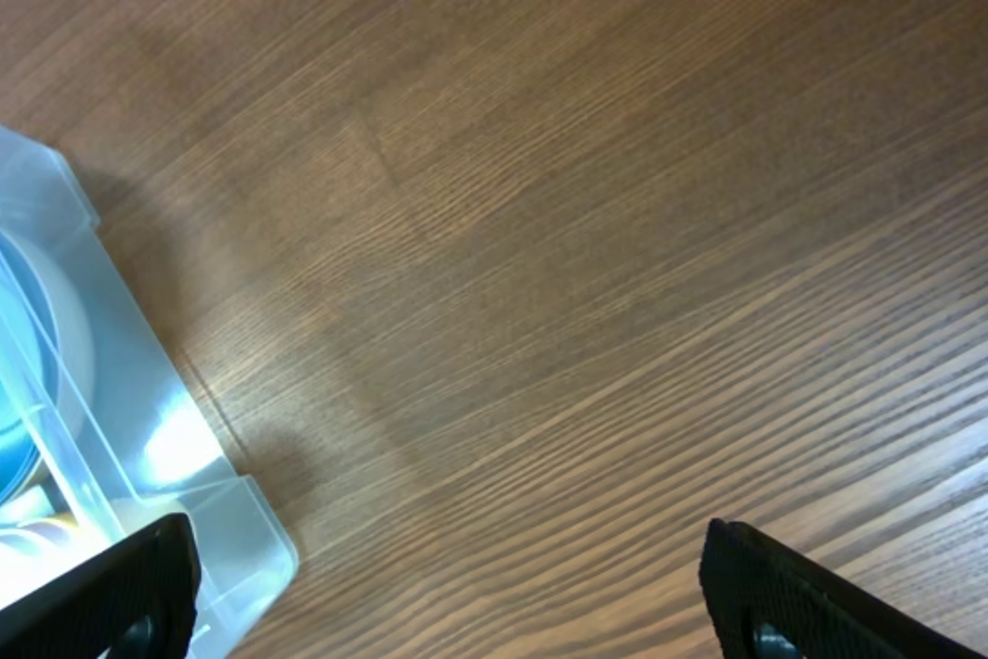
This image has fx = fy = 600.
Estimate how much forward motion is left before the fingertips come level with the container at 134,465. Reply in plain English.
=> Roughly 166 millimetres.
